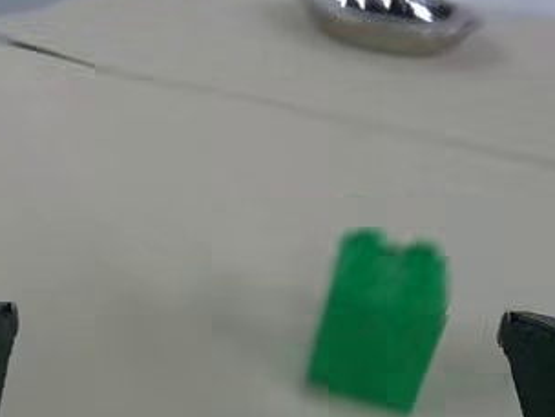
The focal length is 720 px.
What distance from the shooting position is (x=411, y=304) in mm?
189

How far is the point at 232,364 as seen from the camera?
0.203m

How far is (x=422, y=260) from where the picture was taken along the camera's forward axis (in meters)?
0.204

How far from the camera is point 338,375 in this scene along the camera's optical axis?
0.200 metres

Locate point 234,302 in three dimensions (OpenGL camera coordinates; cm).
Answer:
(-1.4, -3.0, -22.9)

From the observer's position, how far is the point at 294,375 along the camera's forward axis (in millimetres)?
203

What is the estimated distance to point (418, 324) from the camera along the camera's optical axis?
188mm

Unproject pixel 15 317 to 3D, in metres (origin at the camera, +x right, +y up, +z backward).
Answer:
(-0.038, -0.016, -0.101)

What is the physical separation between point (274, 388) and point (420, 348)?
0.041m

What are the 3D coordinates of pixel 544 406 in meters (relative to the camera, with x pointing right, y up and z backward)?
(0.034, -0.025, -0.092)

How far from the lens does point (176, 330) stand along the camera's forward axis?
0.695 ft

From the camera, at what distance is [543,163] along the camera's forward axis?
0.386 meters

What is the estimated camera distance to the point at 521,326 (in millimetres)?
100
